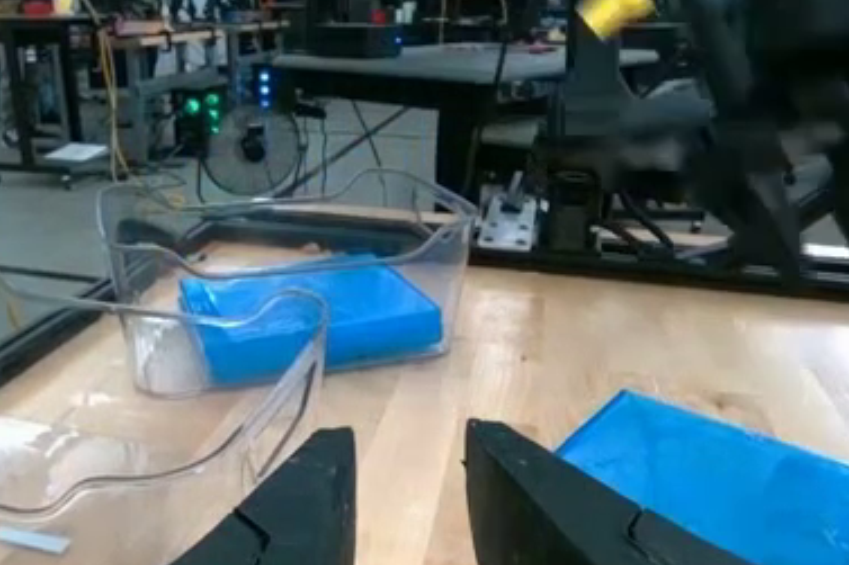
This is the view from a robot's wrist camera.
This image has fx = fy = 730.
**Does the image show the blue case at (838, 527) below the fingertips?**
yes

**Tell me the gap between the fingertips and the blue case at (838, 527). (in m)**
0.343 metres

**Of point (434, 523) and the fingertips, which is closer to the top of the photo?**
the fingertips

